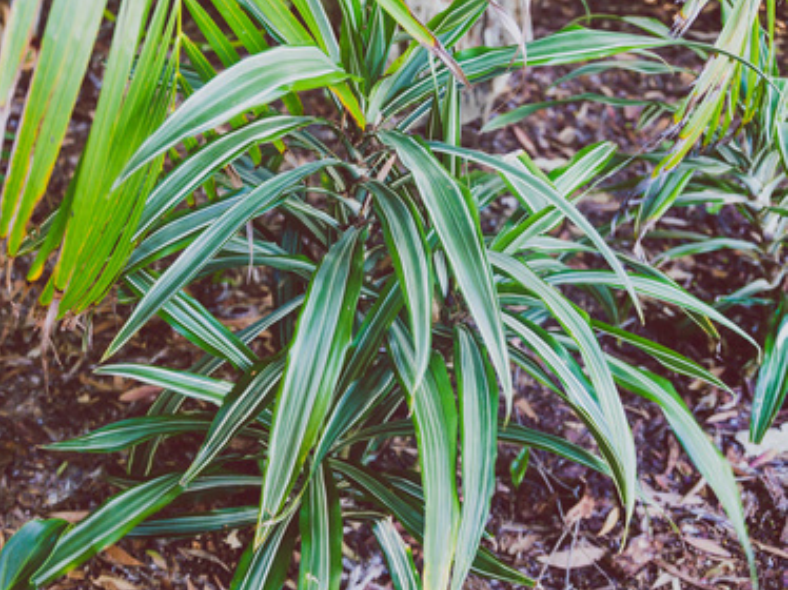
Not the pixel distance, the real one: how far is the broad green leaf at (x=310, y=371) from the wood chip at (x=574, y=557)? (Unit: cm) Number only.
50.1
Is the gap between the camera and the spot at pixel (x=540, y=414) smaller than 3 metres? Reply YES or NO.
YES
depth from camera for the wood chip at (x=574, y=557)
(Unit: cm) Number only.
113.2
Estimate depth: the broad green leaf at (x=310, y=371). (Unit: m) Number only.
0.782
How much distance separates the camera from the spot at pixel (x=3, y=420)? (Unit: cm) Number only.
119.4
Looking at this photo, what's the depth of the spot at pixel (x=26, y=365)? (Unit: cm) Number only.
125.3
